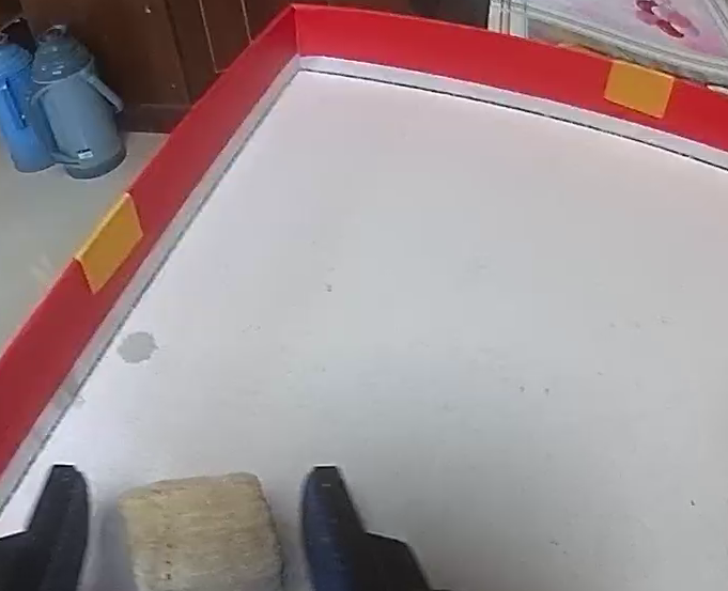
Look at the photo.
Query: Estimate the distance between the camera and pixel 246,574. (Unit: m) Round it. Answer in JSON.
Result: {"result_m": 0.10}
Query: Estimate the distance between the camera and pixel 105,578. (Unit: m) Round it. Answer in JSON.
Result: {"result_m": 0.12}
Query: Estimate the distance between the camera and pixel 318,382. (Unit: m) Round it. Answer in JSON.
Result: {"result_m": 0.15}
Query: Estimate the distance between the camera and pixel 43,213. (Unit: m) Round it. Answer in JSON.
Result: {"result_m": 1.40}
Query: Estimate the distance between the camera and pixel 368,374. (Unit: m) Round it. Answer in JSON.
Result: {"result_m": 0.15}
Query: Estimate the distance between the camera and pixel 53,6. (Unit: m) Round it. Answer in JSON.
Result: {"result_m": 1.34}
